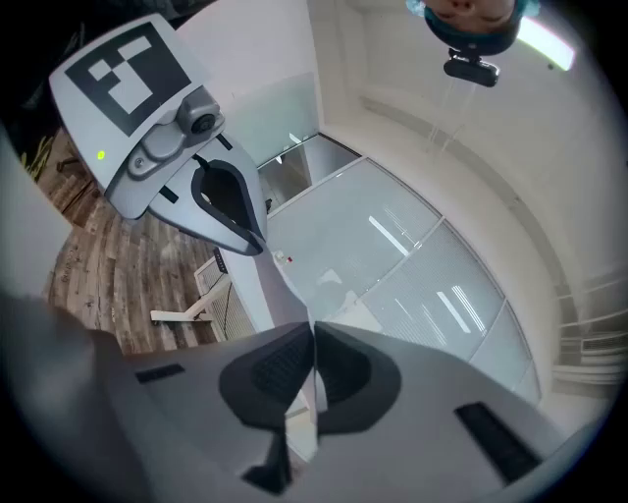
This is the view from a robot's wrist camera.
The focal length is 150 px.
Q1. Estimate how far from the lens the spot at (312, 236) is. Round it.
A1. 1.24 m

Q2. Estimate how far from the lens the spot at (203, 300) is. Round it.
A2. 0.81 m

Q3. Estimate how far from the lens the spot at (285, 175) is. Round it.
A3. 1.75 m

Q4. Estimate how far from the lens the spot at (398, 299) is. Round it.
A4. 0.95 m

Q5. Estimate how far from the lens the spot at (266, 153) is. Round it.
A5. 1.71 m

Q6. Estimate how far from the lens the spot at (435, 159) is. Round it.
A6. 1.24 m

